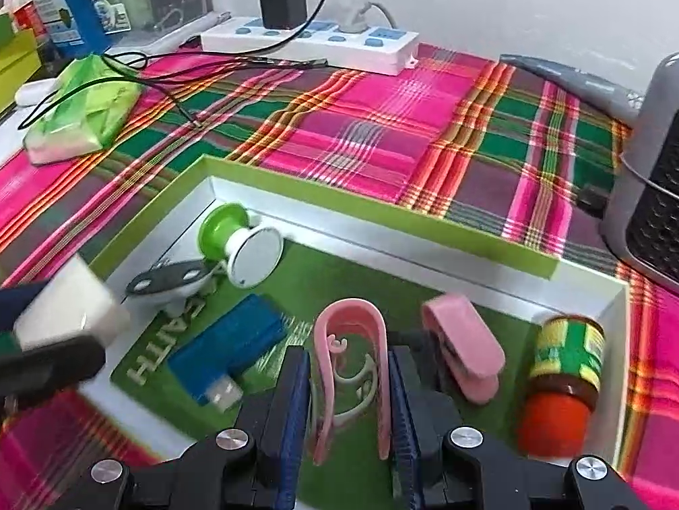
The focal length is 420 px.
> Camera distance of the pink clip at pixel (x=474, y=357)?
Estimated at 15.1 centimetres.
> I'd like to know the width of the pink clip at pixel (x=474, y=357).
Close to 2.1 centimetres.
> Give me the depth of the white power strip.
Roughly 35.9 centimetres.
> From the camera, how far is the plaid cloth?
The depth is 29.8 centimetres.
